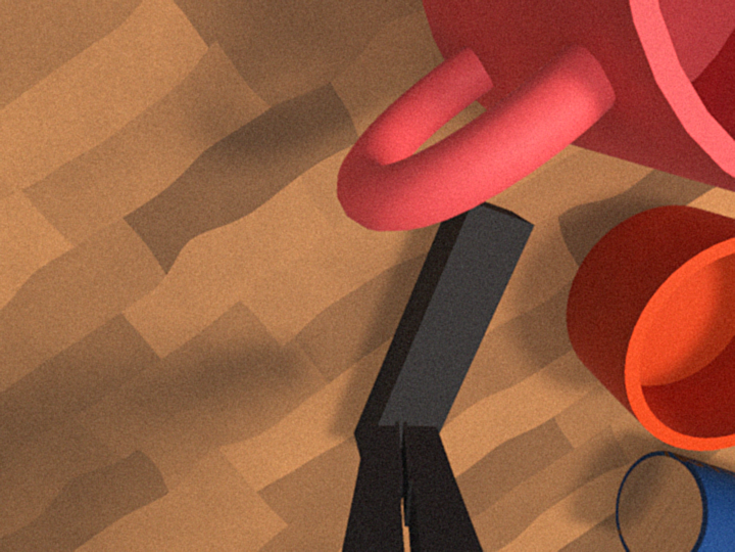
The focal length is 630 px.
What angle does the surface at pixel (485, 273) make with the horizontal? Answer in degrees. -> 0°
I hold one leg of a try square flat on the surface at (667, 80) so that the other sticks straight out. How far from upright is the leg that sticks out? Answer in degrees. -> 0°
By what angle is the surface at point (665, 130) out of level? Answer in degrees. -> 90°
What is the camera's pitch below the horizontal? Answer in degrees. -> 68°
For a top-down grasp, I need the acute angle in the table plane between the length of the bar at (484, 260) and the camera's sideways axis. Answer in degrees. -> 69°
